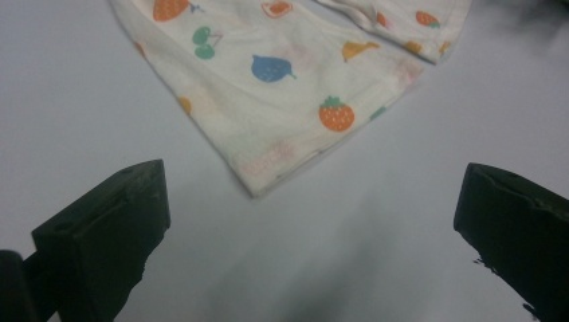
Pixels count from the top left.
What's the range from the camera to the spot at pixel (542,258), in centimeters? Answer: Around 6.2 centimeters.
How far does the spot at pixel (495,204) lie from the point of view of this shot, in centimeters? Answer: About 7.2 centimeters from the camera.
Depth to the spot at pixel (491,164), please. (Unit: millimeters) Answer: The spot at pixel (491,164) sits about 181 millimeters away.
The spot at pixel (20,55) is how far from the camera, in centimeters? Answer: That's 18.3 centimeters.
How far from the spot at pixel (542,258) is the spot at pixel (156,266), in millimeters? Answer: Straight line: 127 millimeters.
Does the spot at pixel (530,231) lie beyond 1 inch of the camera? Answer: Yes.
